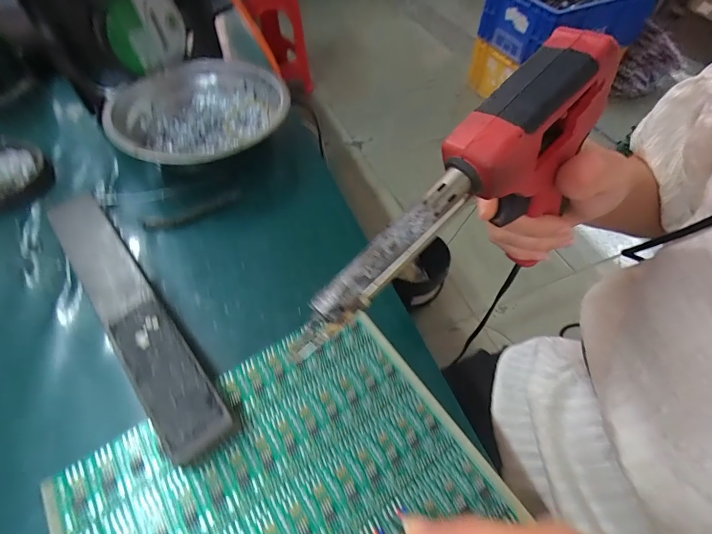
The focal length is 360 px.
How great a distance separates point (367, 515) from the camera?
15.6 centimetres

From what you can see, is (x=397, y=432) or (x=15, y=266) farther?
(x=15, y=266)

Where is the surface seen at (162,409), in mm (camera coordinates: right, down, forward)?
(-86, 63, 159)

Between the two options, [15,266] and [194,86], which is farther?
[194,86]

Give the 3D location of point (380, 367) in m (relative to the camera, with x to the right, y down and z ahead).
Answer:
(0.013, 0.054, 0.194)

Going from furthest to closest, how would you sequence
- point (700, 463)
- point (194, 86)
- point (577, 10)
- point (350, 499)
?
point (577, 10) > point (194, 86) > point (700, 463) > point (350, 499)

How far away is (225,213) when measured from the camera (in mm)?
257

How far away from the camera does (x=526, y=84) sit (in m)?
0.15

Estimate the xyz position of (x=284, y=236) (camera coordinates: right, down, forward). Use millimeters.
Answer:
(-49, -21, 246)

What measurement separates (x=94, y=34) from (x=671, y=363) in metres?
0.44

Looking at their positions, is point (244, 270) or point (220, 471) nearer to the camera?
point (220, 471)

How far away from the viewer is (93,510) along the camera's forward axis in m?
0.15

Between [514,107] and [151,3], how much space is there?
0.28 metres

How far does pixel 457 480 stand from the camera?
164 millimetres

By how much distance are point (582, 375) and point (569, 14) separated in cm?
158.6

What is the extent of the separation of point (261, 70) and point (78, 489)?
0.30m

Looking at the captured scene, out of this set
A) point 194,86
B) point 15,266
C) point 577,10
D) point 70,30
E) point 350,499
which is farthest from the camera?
point 577,10

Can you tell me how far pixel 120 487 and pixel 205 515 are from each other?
1.60 inches

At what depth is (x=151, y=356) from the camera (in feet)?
0.57

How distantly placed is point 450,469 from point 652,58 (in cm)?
221.7

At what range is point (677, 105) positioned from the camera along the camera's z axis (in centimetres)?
28.6

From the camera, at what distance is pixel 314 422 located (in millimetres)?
177

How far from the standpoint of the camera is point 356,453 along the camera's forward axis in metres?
0.17
